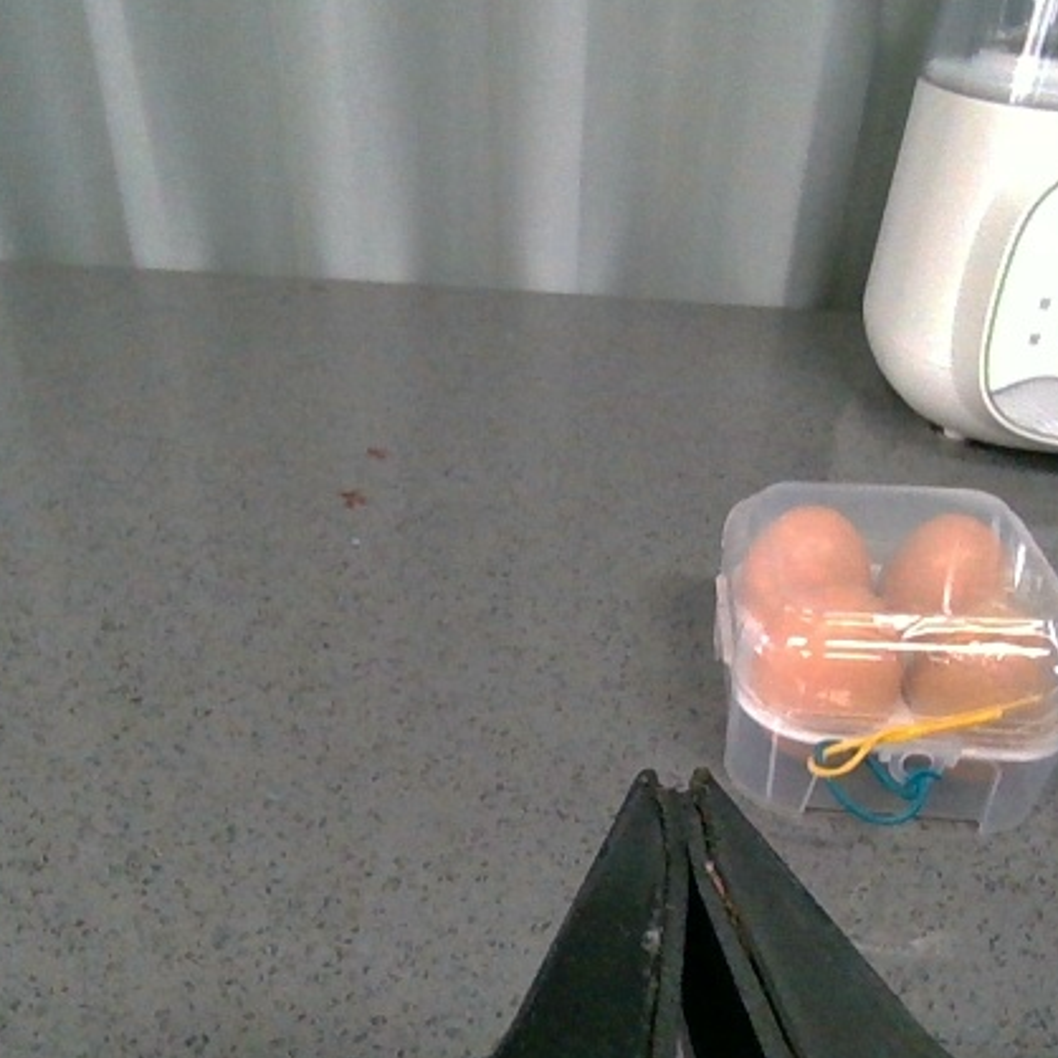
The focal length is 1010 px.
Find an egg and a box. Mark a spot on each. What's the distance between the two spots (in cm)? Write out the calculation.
Egg: at (950, 568), depth ≈ 31.7 cm
Box: at (904, 641), depth ≈ 27.3 cm
Offset in the image plane ≈ 3.6 cm
Depth offset = 31.7 − 27.3 = 4.4 cm
Total distance = √(offset in the image plane² + depth offset²) = √(3.6² + 4.4²) = 5.7 cm
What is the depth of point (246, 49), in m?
0.656
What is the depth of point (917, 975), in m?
0.251
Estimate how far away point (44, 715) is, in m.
0.316
